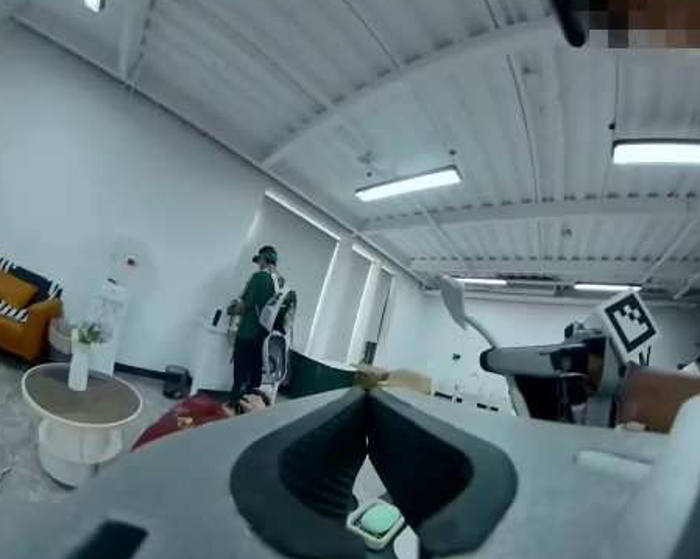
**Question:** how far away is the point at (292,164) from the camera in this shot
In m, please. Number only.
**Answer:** 2.893

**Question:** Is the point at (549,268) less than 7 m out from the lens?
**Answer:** yes

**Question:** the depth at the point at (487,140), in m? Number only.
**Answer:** 1.702

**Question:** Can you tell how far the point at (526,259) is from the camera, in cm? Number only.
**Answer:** 346.9

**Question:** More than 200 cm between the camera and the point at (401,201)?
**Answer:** yes

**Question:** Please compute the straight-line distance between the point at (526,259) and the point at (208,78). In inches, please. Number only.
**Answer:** 201.2

